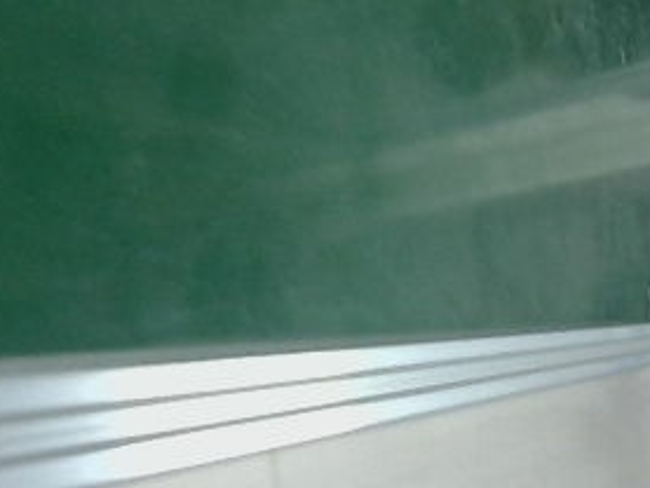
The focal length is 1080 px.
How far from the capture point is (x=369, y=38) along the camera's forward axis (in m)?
0.273

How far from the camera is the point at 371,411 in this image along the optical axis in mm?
241

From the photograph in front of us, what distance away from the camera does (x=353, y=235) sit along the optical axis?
247 millimetres

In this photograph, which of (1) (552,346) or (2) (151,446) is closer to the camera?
(2) (151,446)

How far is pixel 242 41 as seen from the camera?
8.76 inches

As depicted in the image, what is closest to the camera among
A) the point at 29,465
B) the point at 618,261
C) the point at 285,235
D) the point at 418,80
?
the point at 29,465

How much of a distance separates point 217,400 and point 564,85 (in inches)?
10.53

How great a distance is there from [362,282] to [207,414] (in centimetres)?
6.6

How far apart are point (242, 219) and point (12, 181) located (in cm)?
5.6

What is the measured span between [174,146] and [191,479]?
1.084 ft

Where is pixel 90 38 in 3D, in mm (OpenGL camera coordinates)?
(-37, 33, -182)

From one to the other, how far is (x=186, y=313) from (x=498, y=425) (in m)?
0.645

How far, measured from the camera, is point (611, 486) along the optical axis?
1.008 m

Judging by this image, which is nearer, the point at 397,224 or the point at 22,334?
the point at 22,334

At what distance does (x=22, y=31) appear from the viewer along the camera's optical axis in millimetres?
170

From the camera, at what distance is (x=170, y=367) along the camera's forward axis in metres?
0.184

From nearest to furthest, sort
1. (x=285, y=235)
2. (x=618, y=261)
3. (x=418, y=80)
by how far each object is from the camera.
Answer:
1. (x=285, y=235)
2. (x=418, y=80)
3. (x=618, y=261)

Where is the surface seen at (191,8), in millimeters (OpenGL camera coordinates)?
(-24, 44, -209)

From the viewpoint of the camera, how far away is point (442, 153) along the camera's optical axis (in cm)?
30.1

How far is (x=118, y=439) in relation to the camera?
17.2 cm

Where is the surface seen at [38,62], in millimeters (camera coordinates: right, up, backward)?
(-42, 27, -171)

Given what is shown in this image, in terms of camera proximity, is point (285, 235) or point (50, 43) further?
point (285, 235)

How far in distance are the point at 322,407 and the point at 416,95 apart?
0.341 ft
